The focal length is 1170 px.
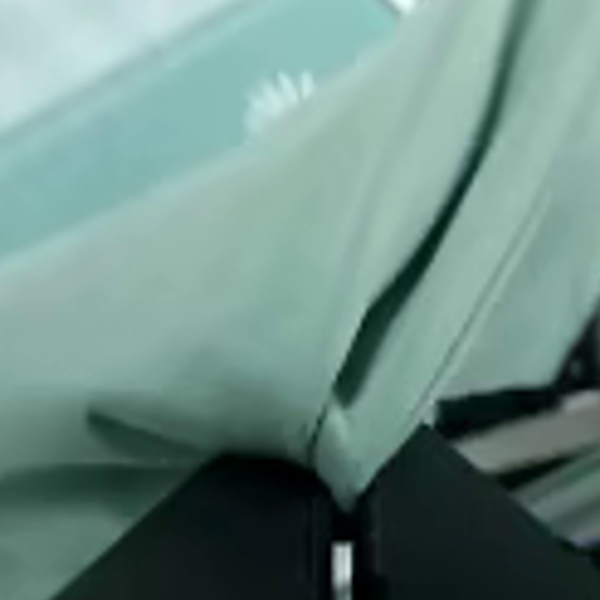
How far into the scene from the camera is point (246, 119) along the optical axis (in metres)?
0.851

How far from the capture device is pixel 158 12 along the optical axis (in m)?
0.866

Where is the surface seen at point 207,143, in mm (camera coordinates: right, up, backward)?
(-65, 109, -819)

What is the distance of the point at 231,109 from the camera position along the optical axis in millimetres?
847

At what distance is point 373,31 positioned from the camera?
967mm

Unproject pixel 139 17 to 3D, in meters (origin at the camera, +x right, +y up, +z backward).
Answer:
(-0.118, 0.207, -0.854)

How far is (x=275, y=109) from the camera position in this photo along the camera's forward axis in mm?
866

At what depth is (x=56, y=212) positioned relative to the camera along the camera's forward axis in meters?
0.735

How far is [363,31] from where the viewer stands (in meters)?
0.959

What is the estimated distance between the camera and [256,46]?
89.3 centimetres

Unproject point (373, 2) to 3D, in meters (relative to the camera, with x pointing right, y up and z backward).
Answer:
(0.062, 0.254, -0.986)

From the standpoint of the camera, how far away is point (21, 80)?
77.7 cm
